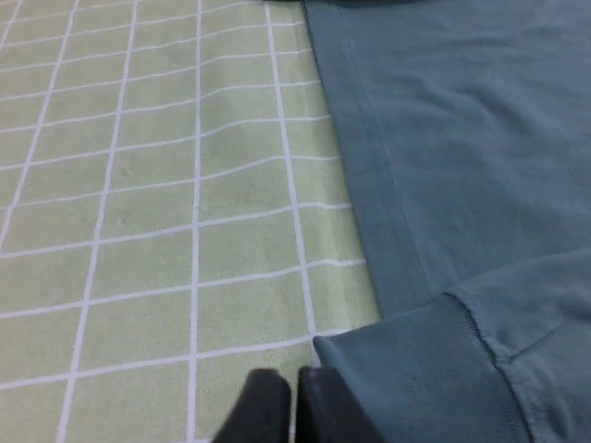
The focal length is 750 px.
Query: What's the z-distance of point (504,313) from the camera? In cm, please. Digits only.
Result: 28.8
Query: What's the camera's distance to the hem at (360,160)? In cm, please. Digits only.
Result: 37.3
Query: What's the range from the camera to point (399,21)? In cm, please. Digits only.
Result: 47.7
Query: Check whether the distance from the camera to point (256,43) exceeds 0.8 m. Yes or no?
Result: No
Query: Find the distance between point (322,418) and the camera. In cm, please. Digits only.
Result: 9.6
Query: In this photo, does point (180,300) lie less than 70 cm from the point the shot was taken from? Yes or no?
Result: Yes
